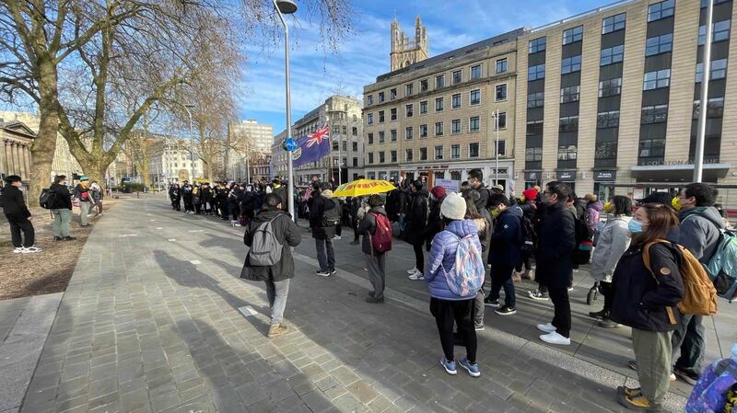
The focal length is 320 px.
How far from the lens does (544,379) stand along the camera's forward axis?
306 centimetres

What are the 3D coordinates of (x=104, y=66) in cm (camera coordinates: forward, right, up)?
(1021, -854, 453)

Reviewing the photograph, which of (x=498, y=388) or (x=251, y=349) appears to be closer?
(x=498, y=388)

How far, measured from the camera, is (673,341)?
305cm

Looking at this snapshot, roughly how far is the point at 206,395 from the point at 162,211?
68.7 feet

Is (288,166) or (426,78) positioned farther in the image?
(426,78)

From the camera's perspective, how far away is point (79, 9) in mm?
6316

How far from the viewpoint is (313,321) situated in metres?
4.34

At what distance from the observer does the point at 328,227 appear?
21.5 feet

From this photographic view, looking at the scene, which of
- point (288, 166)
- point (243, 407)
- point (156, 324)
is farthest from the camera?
point (288, 166)

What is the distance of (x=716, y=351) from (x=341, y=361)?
4.23 metres

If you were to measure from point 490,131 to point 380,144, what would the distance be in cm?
1848

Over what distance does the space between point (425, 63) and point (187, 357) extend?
53.4 m

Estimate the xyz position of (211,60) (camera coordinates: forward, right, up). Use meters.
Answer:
(8.04, -4.00, 3.73)

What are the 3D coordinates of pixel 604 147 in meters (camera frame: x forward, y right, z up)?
(31.05, 23.25, 5.80)

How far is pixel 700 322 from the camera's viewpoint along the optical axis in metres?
2.99

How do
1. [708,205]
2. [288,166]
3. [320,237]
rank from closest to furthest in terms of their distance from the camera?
[708,205] → [320,237] → [288,166]

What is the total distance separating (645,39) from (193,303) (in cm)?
4033

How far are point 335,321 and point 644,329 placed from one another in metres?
3.27

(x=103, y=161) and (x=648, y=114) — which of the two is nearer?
(x=103, y=161)

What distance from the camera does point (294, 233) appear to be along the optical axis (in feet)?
12.8

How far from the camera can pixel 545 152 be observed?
3416cm

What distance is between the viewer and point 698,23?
86.1 ft
